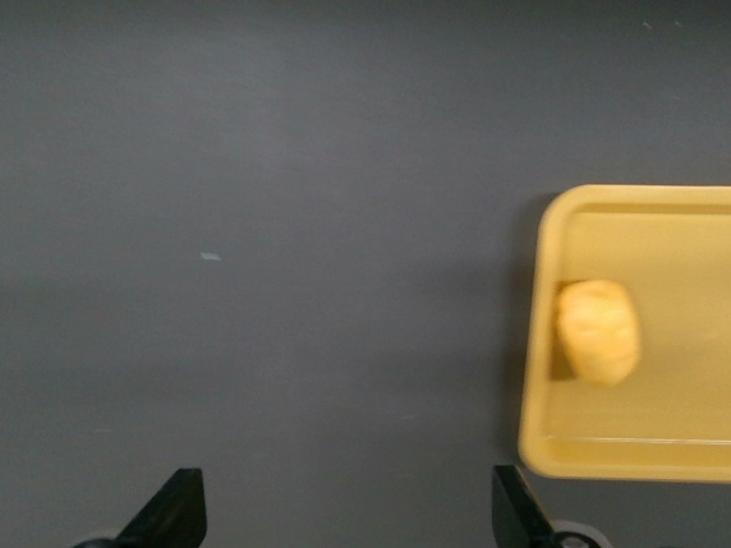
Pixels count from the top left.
Prompt: How far are the pincers' tips from the yellow tray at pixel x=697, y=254?
Options: 583 mm | 391 mm
Response: 391 mm

Prompt: Left or right: which way must the jaws travel to line up with the potato?
Options: left | right
Response: right

Prompt: Advance the TCP 100 mm along its approach direction: would it remain short of the potato?
Options: Yes | No
Response: Yes

Prompt: vertical offset, wrist-cam image, gripper line to the potato
Options: 38 mm down | 38 mm up
Response: 38 mm up

